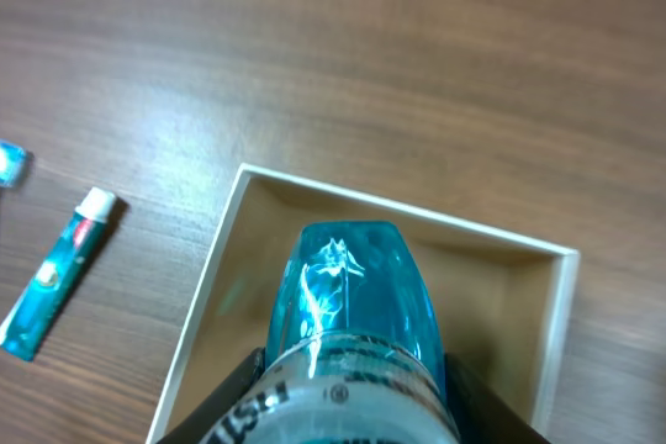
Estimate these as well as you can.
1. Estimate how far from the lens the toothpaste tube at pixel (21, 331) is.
Approx. 30.4 centimetres
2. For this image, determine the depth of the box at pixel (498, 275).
Approx. 30.3 centimetres
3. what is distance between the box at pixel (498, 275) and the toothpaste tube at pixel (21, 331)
Approx. 36.8 centimetres
